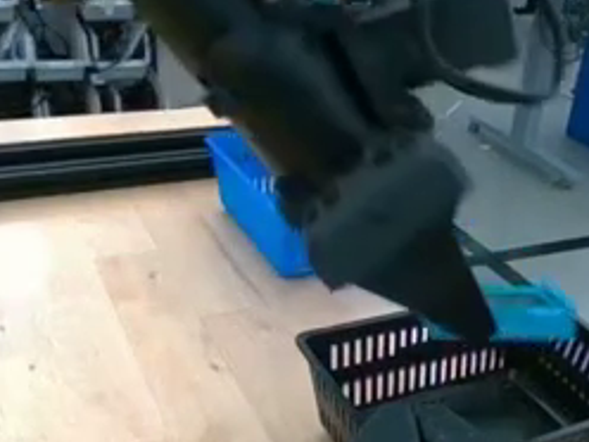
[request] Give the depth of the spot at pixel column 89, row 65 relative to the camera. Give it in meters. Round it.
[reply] 2.24
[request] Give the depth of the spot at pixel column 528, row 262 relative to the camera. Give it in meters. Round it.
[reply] 2.30
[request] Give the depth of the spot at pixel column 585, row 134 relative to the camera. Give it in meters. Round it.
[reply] 3.23
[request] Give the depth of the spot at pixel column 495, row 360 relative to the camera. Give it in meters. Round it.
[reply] 0.44
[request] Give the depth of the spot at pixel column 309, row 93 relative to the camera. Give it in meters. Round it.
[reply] 0.29
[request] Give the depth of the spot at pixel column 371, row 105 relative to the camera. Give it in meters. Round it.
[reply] 0.29
